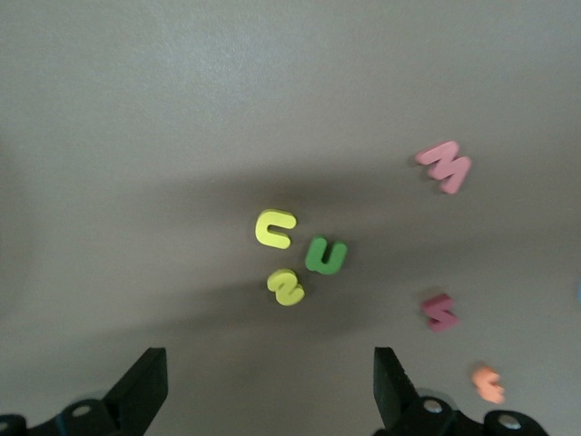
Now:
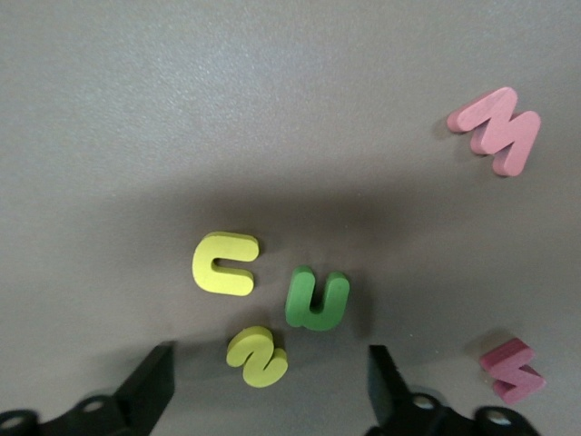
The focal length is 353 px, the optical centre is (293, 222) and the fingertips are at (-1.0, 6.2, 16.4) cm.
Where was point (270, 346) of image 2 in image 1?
[295, 280]
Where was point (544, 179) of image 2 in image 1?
[471, 197]
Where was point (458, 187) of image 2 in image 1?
[418, 197]
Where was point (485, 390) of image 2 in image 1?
[421, 323]
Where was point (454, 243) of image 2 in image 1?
[412, 230]
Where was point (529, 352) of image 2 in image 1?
[451, 301]
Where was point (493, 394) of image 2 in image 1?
[425, 327]
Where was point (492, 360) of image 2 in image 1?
[428, 304]
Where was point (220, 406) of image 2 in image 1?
[260, 316]
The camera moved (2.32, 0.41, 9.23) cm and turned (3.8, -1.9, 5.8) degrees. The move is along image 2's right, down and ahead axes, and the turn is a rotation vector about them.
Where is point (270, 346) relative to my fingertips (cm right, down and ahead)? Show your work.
Match in image 1: (295, 280)
Lens distortion: small
Without the rotation = (295, 280) rotated by (-3.8, 1.9, -5.8) degrees = (314, 303)
Disparity in x = 314 − 270 = 44 px
Pixels from centre = 314 − 293 = 21 px
Depth = (focal length × move right − pixels from centre × move ahead) ÷ disparity = (353 × 2.32 − 21 × 9.23) ÷ 44 = (818.96 − 193.83) ÷ 44 = 625.13 ÷ 44 = 14.2 cm
Right of the camera = (x − centre x) × depth ÷ focal length = (270 − 293) × 14.2 ÷ 353 = -0.9 cm
Down from the camera = (y − centre y) × depth ÷ focal length = (346 − 222) × 14.2 ÷ 353 = 5.0 cm
Offset = (right, down, depth) − fingertips = (-0.9, 5.0, 14.2) − (-1.0, 6.2, 16.4) = (0.1, -1.2, -2.2) cm
Would closing now pinch that exact spot? maybe
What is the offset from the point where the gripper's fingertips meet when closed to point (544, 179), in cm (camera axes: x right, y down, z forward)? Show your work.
Match in image 1: (471, 197)
Lens distortion: small
Without the rotation = (471, 197) rotated by (-3.8, 1.9, -5.8) degrees = (483, 202)
Disparity in x = 483 − 544 = -61 px
Pixels from centre = 483 − 293 = 190 px
Depth = (focal length × move right − pixels from centre × move ahead) ÷ disparity = (353 × 2.32 − 190 × 9.23) ÷ (-61) = (818.96 − 1753.7) ÷ (-61) = -934.74 ÷ (-61) = 15.3 cm
Right of the camera = (x − centre x) × depth ÷ focal length = (544 − 293) × 15.3 ÷ 353 = 10.9 cm
Down from the camera = (y − centre y) × depth ÷ focal length = (179 − 222) × 15.3 ÷ 353 = -1.9 cm
Offset = (right, down, depth) − fingertips = (10.9, -1.9, 15.3) − (-1.0, 6.2, 16.4) = (11.9, -8.1, -1.1) cm
Would closing now pinch that exact spot? no
